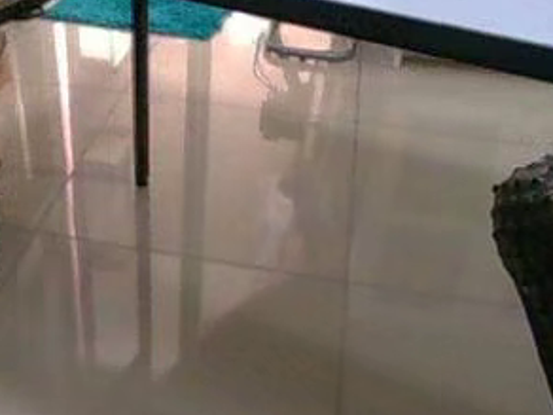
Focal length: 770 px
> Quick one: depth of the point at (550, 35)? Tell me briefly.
15.0 inches or so.
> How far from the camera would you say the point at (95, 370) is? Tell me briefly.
Approximately 41.5 inches.
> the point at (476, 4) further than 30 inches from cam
no
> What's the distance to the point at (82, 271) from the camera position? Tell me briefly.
47.1 inches.
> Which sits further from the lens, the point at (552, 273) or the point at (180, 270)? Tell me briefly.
the point at (180, 270)
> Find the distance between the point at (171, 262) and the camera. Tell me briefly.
Roughly 48.4 inches.
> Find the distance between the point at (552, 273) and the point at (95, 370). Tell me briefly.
approx 40.3 inches
